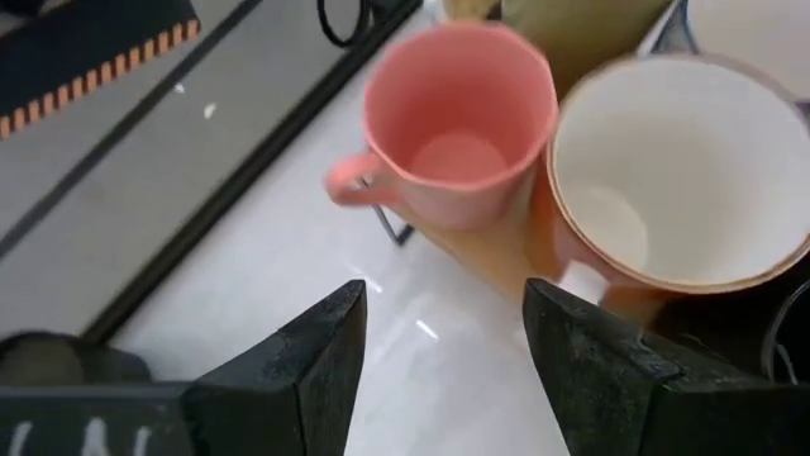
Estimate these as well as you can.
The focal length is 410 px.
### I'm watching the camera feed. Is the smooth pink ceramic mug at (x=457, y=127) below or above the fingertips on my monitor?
above

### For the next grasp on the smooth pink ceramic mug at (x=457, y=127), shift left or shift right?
right

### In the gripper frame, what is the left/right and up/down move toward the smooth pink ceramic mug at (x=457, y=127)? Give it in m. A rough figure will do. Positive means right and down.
(0.02, -0.03)

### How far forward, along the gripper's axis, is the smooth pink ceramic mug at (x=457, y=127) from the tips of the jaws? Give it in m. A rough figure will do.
0.17

